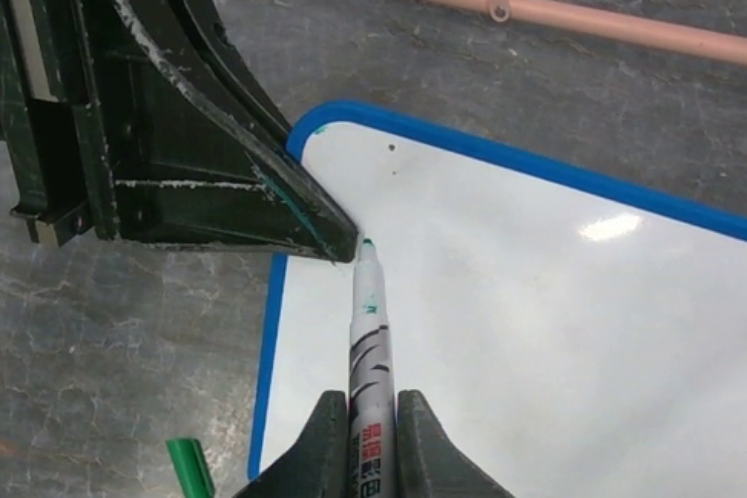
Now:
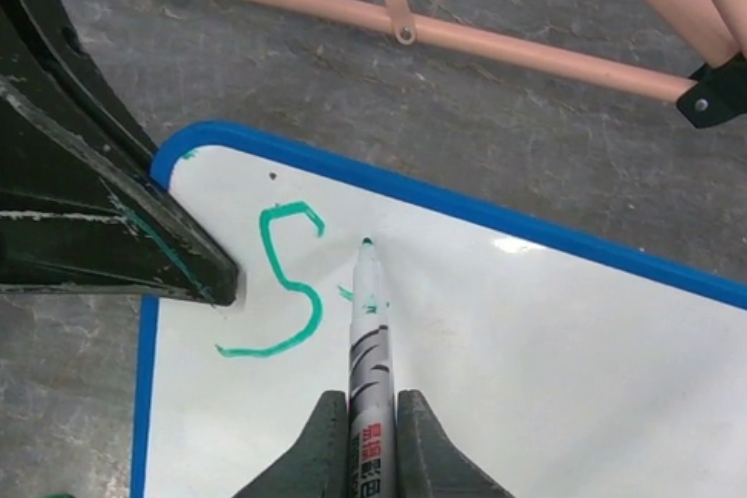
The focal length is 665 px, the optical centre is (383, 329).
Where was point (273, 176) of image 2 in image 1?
[392, 148]
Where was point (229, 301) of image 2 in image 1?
[349, 258]
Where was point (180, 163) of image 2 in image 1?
[312, 137]
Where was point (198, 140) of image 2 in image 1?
[327, 117]
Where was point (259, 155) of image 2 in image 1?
[381, 129]
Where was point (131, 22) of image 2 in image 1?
[244, 11]
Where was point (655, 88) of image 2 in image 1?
out of view
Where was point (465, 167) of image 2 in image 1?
[556, 139]
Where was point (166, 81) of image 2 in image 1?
[276, 66]
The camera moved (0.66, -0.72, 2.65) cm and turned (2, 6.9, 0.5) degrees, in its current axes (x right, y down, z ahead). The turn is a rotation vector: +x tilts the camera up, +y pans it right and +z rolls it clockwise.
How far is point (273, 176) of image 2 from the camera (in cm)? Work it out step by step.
Same point in image 1: (392, 148)
Lens distortion: small
Corrected for the turn = (392, 148) rotated by (-2, -6.9, -0.5) degrees = (310, 172)
Disparity in x = 310 - 273 = 37 px
Pixels from centre = 310 - 383 = -73 px
Depth = (focal length · move right - pixels from centre · move ahead) / disparity = (665 · 0.66 - (-73) · 2.65) / 37 = (438.9 - (-193.45)) / 37 = 632.35 / 37 = 17.1 cm
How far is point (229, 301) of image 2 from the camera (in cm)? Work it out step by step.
Same point in image 1: (349, 258)
Lens distortion: small
Corrected for the turn = (349, 258) rotated by (-2, -6.9, -0.5) degrees = (268, 281)
Disparity in x = 268 - 229 = 39 px
Pixels from centre = 268 - 383 = -115 px
Depth = (focal length · move right - pixels from centre · move ahead) / disparity = (665 · 0.66 - (-115) · 2.65) / 39 = (438.9 - (-304.75)) / 39 = 743.65 / 39 = 19.1 cm
